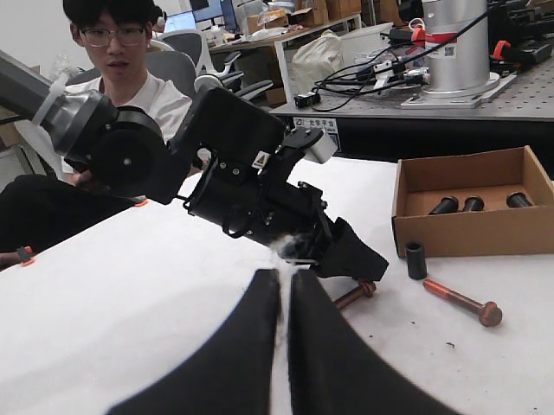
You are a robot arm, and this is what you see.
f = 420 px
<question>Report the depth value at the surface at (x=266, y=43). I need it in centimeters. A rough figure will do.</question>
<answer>319 cm</answer>
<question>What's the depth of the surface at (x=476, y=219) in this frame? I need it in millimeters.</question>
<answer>407 mm</answer>
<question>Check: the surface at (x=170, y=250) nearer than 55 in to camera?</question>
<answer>yes</answer>
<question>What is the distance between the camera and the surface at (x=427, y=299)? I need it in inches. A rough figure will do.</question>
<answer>15 in</answer>
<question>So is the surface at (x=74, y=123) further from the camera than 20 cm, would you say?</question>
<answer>yes</answer>
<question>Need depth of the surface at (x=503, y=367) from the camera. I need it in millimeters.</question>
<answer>300 mm</answer>
